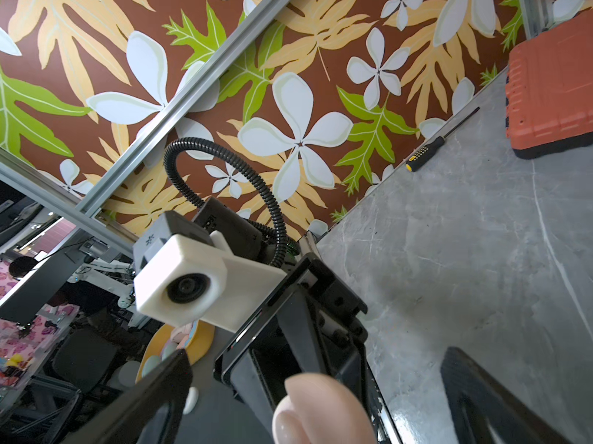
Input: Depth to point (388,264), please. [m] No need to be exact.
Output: 0.45 m.
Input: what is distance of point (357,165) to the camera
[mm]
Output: 642 mm.
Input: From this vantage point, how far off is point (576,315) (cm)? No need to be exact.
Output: 24 cm.
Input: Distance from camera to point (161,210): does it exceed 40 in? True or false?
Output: False.
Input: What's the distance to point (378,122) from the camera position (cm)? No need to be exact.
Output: 60 cm.
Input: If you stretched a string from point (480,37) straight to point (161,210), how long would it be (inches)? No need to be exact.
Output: 33 in.
